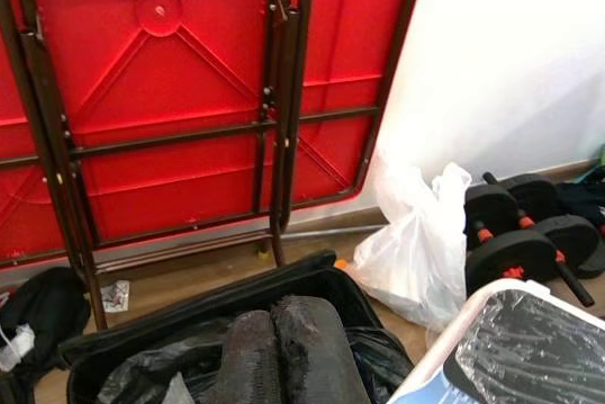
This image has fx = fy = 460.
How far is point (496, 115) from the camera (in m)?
1.13
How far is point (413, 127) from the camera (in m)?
1.05
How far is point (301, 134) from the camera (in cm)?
88.2
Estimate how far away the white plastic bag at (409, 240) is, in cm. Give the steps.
True size ≈ 33.4 cm
Endpoints: (406, 317), (413, 166)
Size in pixels = √((413 - 406)² + (317 - 166)²) = 151 px
Depth = focal length · true size / size in pixels = 460 · 33.4 / 151 = 101.7 cm
